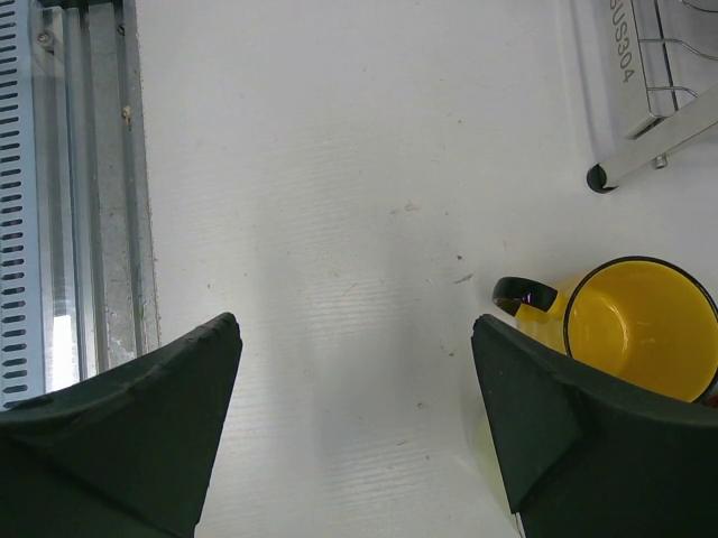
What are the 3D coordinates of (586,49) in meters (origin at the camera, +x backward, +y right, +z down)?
(-0.356, 0.186, -0.183)

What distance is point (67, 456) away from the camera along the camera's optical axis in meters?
0.06

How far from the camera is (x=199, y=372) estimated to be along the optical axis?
0.367 feet

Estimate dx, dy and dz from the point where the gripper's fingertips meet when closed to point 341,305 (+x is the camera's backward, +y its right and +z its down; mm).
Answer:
(-178, -13, 7)

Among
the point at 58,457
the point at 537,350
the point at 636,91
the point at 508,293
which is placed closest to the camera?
the point at 58,457

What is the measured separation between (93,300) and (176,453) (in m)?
0.29

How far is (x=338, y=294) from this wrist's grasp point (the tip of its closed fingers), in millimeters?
180

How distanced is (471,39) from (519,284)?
225mm

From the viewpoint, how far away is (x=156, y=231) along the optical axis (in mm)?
339

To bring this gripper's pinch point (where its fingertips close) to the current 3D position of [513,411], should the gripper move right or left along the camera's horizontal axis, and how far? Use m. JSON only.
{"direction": "right", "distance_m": 0.041}

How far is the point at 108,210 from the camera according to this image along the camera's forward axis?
1.131 ft

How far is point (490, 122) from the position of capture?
347mm

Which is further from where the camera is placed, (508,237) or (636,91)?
(508,237)

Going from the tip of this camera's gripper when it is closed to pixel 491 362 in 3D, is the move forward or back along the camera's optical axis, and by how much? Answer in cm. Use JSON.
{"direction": "back", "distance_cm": 2.0}

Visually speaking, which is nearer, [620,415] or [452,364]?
[620,415]

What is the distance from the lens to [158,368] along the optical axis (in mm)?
95

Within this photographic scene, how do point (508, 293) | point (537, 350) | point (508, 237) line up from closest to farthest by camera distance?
point (537, 350) < point (508, 293) < point (508, 237)

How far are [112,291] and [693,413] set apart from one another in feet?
1.19

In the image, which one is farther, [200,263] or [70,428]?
[200,263]

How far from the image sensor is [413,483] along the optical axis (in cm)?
30.7

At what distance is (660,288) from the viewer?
0.26 metres

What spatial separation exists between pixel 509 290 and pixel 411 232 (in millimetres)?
101

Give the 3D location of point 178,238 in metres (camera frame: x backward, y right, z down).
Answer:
(-0.338, -0.141, -0.026)

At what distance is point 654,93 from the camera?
0.907 ft

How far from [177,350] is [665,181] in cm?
37.7

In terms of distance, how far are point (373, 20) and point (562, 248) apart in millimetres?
242

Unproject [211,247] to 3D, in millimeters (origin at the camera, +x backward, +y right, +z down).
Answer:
(-336, -115, -19)
